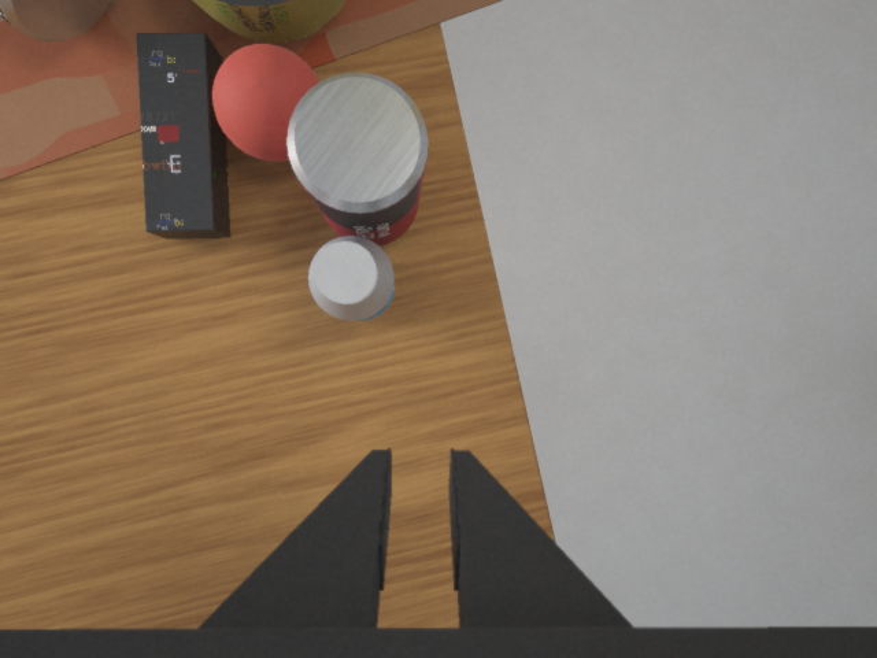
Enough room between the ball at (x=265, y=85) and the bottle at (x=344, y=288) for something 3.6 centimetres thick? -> yes
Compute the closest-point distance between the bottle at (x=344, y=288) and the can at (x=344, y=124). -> approx. 0.5 centimetres
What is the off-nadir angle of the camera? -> approx. 5°
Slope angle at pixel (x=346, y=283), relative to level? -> approx. 0°
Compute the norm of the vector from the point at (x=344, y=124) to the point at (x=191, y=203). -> approx. 13.6 centimetres
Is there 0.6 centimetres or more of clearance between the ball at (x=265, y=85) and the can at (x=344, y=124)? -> yes
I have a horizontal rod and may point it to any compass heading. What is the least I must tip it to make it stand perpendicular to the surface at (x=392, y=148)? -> approx. 90°
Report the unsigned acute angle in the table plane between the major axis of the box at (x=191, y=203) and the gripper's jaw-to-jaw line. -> approx. 87°
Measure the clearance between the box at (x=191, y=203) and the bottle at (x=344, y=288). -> approx. 7.0 centimetres
